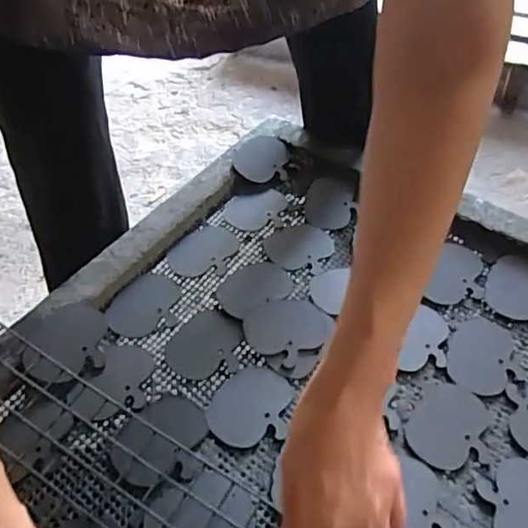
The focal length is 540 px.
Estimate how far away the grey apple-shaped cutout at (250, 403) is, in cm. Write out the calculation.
Edges: (208, 406), (287, 406)
Physical size ≈ 7.1 cm
Size in pixels = 287 - 208 = 79 px
Depth = focal length × physical size / size in pixels = 540 × 7.1 / 79 = 48.5 cm
